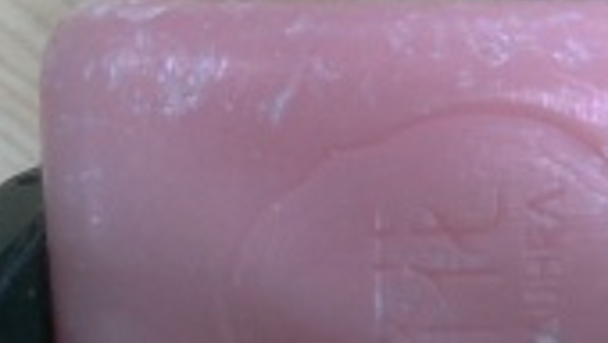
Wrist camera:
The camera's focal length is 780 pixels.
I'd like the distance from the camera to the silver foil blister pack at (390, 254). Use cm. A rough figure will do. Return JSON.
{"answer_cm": null}
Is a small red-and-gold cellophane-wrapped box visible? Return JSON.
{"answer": false}
In this picture, how far from the camera is the surface at (559, 212)? Use cm. A rough figure will do. Return JSON.
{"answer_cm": 6}
